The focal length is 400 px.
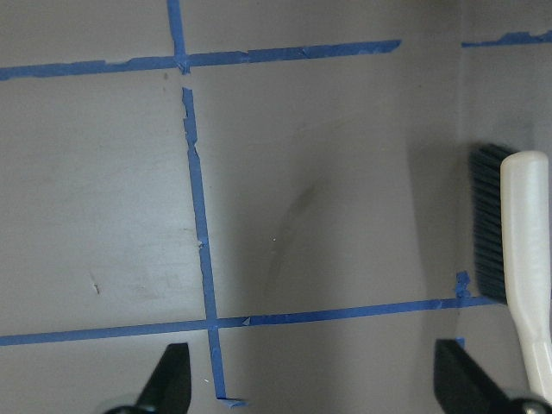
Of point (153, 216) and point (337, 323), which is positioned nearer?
point (153, 216)

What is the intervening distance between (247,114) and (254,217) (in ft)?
0.30

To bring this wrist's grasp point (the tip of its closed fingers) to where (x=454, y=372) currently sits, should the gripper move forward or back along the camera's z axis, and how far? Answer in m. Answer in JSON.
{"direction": "back", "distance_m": 0.032}

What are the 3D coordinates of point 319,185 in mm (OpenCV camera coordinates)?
(37, -21, 360)

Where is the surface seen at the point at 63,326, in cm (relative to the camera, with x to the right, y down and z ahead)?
(-20.3, 11.1, 37.7)

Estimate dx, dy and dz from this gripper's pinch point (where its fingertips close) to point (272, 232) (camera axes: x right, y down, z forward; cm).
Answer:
(-1.7, -3.6, 20.7)

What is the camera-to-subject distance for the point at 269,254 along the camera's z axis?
0.37 m

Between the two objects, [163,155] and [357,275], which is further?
[357,275]

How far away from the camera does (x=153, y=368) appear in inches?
15.32

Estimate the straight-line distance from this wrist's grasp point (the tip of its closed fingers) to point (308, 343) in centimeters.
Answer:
24.2

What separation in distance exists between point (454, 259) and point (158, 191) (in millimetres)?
282

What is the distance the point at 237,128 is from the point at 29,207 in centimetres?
19.7

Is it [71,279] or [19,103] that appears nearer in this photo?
[19,103]

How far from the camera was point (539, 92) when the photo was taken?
1.151ft

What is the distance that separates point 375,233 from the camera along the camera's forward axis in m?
0.37

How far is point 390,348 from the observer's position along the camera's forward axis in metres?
0.39

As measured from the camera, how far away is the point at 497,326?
39.4 centimetres

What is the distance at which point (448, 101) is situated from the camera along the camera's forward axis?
13.76 inches

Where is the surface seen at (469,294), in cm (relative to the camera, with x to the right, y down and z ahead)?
(18.5, 8.3, 38.7)

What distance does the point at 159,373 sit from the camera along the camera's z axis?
122 mm

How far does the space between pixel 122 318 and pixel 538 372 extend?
0.37m

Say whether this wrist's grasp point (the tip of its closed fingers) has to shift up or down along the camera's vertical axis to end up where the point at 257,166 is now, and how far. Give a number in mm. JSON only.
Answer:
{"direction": "up", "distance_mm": 94}

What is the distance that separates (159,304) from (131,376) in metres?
0.08

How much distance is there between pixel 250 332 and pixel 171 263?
0.332 feet

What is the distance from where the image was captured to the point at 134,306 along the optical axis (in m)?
0.38
